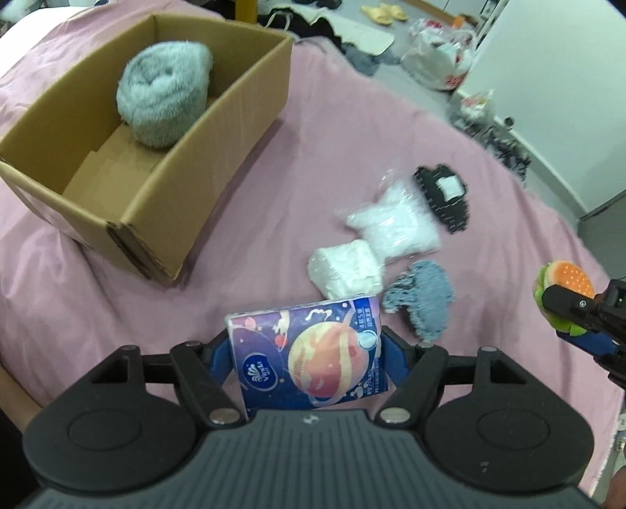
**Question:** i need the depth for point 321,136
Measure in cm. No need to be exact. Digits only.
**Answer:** 25

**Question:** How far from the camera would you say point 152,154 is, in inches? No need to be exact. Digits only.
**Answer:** 8

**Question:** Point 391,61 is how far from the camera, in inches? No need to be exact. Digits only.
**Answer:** 40

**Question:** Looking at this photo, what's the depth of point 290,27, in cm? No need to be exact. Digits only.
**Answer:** 82

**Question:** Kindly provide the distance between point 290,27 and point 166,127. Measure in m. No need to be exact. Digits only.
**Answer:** 1.00

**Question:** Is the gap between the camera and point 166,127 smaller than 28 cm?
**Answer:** yep

